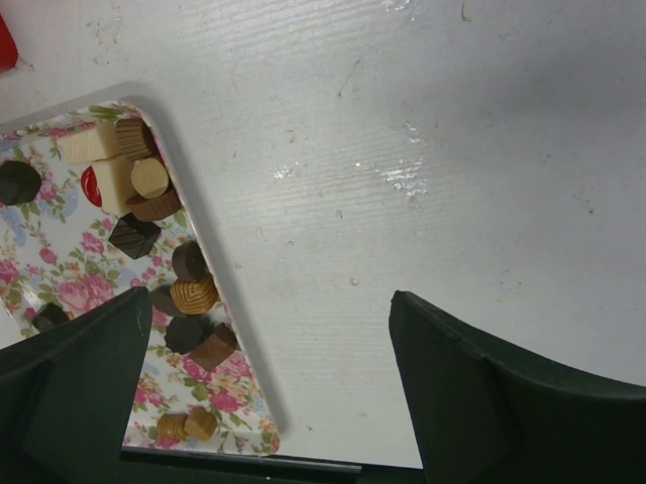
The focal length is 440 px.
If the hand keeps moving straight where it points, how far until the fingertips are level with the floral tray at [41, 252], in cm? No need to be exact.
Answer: approx. 13cm
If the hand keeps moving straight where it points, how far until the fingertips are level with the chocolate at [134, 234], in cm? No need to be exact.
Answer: approx. 11cm
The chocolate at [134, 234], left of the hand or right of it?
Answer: left
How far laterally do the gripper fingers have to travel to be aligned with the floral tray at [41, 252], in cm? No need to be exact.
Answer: left 18cm
